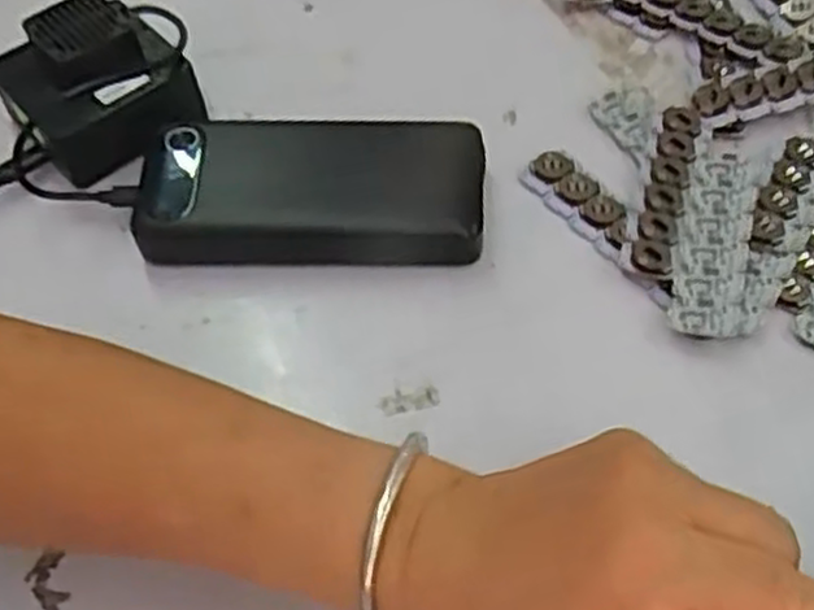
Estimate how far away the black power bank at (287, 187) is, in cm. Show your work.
Edge pixels: (136, 195), (485, 193)
Physical size ≈ 16.3 cm
Size in the image = √((485 − 136)² + (195 − 193)²) = 349 px
Focal length ≈ 920 px
Depth = focal length × physical size / size in the image = 920 × 16.3 / 349 = 43.0 cm
